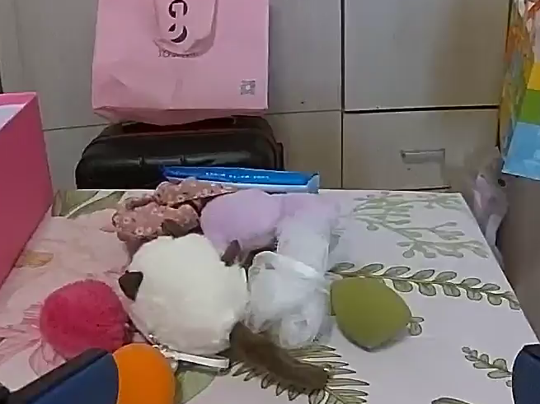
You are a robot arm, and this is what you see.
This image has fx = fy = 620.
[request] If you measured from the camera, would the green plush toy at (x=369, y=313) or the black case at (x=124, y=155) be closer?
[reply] the green plush toy
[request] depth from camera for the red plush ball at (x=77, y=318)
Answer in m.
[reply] 0.356 metres
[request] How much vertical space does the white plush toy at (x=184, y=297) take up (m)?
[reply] 0.067 metres
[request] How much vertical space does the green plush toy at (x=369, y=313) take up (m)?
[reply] 0.037 metres
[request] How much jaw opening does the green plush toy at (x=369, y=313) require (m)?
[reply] 0.053 metres
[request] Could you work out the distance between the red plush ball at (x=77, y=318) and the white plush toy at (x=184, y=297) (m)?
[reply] 0.071 metres
